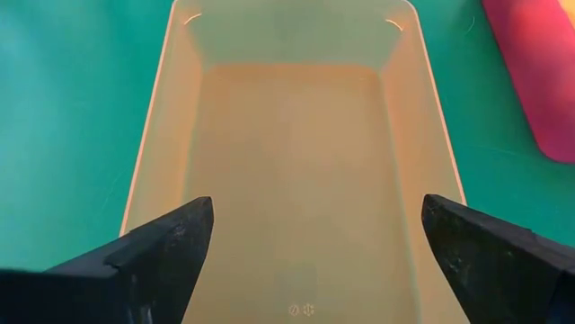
How far must I push the gripper forward so the fingertips line up with the tan basket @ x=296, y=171 (centimeters)?
=> 12.5 cm
left/right distance from the fingertips to the tan basket
[centimeters]
=> left: 0.2 cm
